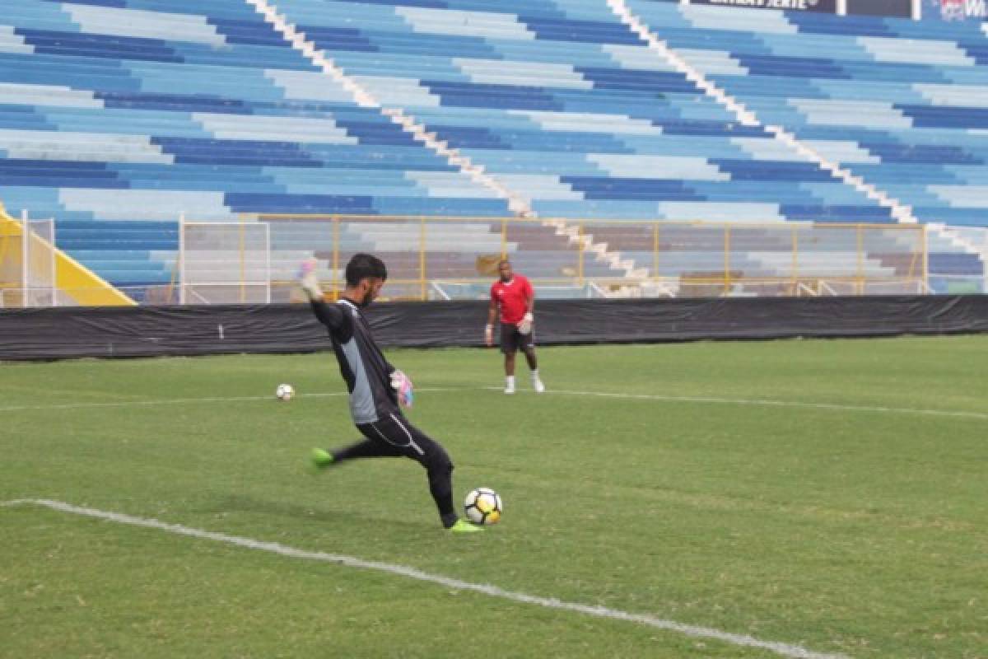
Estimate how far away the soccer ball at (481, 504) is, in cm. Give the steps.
Edges: (464, 506), (503, 506)
Physical size ≈ 24.9 cm
Apparent size = 503 - 464 = 39 px
Focal length ≈ 1580 px
Distance from the camera = focal length * physical size / apparent size = 1580 * 24.9 / 39 = 1008.8 cm
